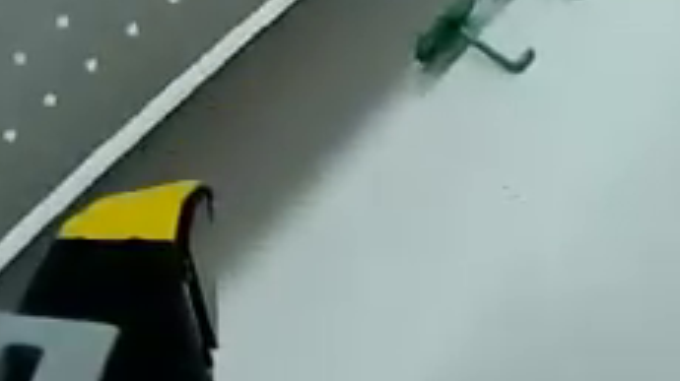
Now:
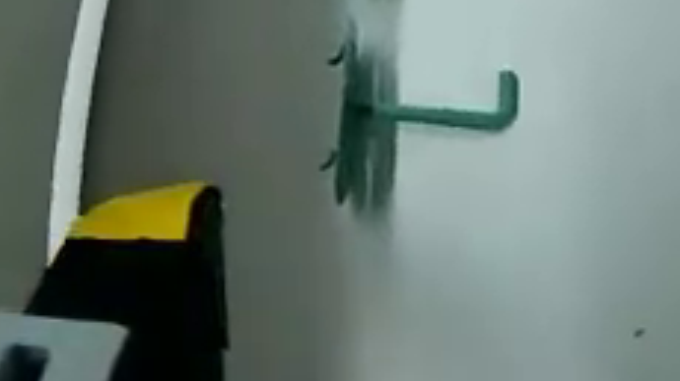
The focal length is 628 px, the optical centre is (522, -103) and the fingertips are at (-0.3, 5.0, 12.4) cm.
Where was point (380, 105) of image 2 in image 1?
[467, 33]
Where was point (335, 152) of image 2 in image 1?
[434, 33]
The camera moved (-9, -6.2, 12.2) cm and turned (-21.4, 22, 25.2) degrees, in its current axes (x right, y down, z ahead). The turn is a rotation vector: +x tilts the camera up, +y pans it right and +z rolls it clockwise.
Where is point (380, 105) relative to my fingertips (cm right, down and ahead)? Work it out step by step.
Same point in image 1: (467, 33)
Lens distortion: large, but it mostly cancels out here
With the camera's turn undone = (467, 33) rotated by (21.4, -22, -25.2) degrees = (230, -130)
Disparity in y = -130 - 105 = -235 px
Pixels from centre = -130 - (-103) = -27 px
Depth = (focal length × move down - pixels from centre × move ahead) / disparity = (628 × (-6.2) - (-27) × 12.2) / (-235) = (-3893.6 - (-329.4)) / (-235) = -3564.2 / (-235) = 15.2 cm
Right of the camera ≈ -3.6 cm
Down from the camera ≈ 5.3 cm
From the fingertips = (right, down, depth) - fingertips = (-3.6, 5.3, 15.2) - (-0.3, 5.0, 12.4) = (-3.3, 0.3, 2.8) cm
Would the fingertips close on that exact spot? no
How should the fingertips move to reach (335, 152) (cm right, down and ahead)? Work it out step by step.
Same point in image 1: (434, 33)
Lens distortion: large, but it mostly cancels out here
With the camera's turn undone = (434, 33) rotated by (21.4, -22, -25.2) degrees = (195, -113)
Disparity in y = -113 - 152 = -265 px
Pixels from centre = -113 - (-103) = -10 px
Depth = (focal length × move down - pixels from centre × move ahead) / disparity = (628 × (-6.2) - (-10) × 12.2) / (-265) = (-3893.6 - (-122)) / (-265) = -3771.6 / (-265) = 14.2 cm
Right of the camera ≈ -4.6 cm
Down from the camera ≈ 6.3 cm
From the fingertips = (right, down, depth) - fingertips = (-4.6, 6.3, 14.2) - (-0.3, 5.0, 12.4) = (-4.3, 1.3, 1.8) cm
Would the fingertips close on that exact spot? no
